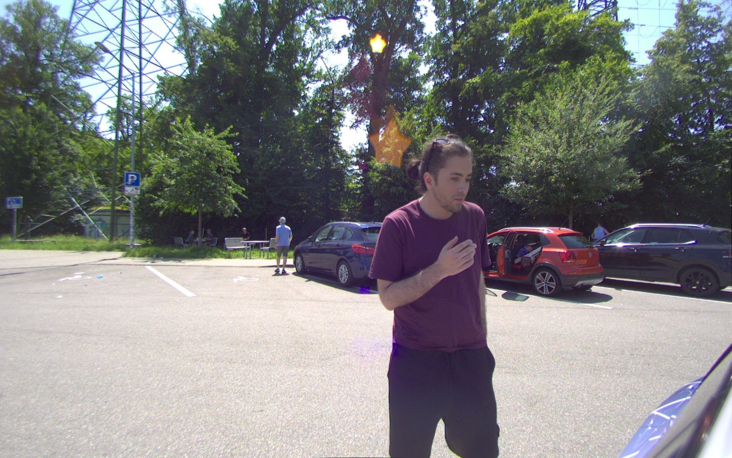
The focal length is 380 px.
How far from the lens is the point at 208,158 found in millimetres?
18869

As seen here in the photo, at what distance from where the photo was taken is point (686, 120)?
21640mm

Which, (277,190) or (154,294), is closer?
(154,294)

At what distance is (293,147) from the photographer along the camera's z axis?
3020cm

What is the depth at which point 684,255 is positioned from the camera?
860cm

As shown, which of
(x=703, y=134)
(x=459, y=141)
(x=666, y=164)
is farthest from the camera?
(x=703, y=134)

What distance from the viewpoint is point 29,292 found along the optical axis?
805 centimetres

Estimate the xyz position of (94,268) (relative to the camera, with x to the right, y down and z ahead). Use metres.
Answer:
(-8.88, 1.41, 12.63)

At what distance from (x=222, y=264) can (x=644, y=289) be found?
12765 millimetres

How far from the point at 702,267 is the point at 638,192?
13284 mm

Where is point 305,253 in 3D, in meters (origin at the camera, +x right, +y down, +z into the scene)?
(-1.64, 0.81, 11.14)

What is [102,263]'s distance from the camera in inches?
553

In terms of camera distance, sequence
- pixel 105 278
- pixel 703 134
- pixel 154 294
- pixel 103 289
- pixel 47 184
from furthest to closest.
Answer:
pixel 47 184, pixel 703 134, pixel 105 278, pixel 103 289, pixel 154 294

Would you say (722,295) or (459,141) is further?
(722,295)

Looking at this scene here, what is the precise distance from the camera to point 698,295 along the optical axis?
26.9 feet

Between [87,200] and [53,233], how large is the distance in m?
5.70

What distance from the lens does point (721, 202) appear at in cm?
1903

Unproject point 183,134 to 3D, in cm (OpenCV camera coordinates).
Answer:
(-847, -416, 1809)

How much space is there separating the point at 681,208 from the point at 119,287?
25031mm

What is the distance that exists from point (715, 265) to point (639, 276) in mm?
1422

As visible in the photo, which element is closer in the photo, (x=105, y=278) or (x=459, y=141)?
(x=459, y=141)

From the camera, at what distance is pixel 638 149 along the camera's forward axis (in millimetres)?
21224

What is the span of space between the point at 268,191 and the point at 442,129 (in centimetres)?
2478
